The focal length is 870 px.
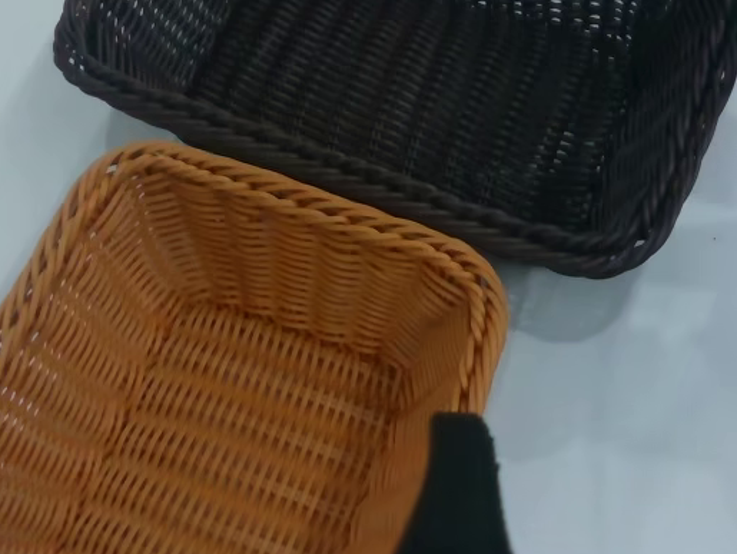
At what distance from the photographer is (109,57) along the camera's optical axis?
0.447 metres

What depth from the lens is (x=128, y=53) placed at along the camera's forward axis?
18.38 inches

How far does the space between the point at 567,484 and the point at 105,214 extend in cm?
24.5

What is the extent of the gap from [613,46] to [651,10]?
1.17 inches

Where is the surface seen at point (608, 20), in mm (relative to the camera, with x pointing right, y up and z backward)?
(138, 147, -509)

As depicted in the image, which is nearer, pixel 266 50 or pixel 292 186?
pixel 292 186

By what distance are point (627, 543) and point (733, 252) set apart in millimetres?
161

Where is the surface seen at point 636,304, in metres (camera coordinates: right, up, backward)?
(0.136, -0.014, -0.450)

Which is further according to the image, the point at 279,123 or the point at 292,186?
the point at 279,123

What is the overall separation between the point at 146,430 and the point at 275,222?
12.9cm

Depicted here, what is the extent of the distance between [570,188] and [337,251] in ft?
0.523

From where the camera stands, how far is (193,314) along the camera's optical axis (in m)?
0.449

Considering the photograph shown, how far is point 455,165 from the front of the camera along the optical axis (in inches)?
19.07

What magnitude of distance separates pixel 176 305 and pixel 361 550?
15.9 cm

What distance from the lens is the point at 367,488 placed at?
15.97 inches

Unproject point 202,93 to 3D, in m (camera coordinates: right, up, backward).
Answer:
(-0.097, 0.107, -0.512)

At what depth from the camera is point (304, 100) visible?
50.6 cm

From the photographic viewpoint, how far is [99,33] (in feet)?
1.460

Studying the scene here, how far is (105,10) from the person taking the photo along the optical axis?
45.3 centimetres

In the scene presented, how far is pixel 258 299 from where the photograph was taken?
17.09 inches
